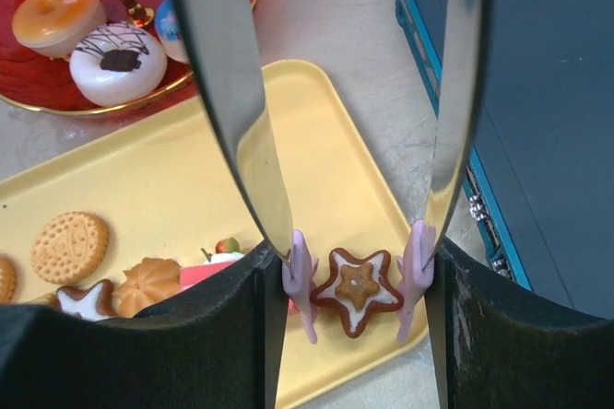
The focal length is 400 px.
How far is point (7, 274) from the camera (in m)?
0.26
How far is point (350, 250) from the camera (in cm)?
25.0
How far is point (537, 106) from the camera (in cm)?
23.2
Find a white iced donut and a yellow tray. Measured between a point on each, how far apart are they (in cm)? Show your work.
White iced donut: at (119, 58), depth: about 28.5 cm
Yellow tray: at (146, 176), depth: about 28.4 cm
Offset across the image: about 8.8 cm
Depth offset = 28.5 - 28.4 = 0.1 cm
Distance = sqrt(offset across the image^2 + depth offset^2) = sqrt(8.8^2 + 0.1^2) = 8.8 cm
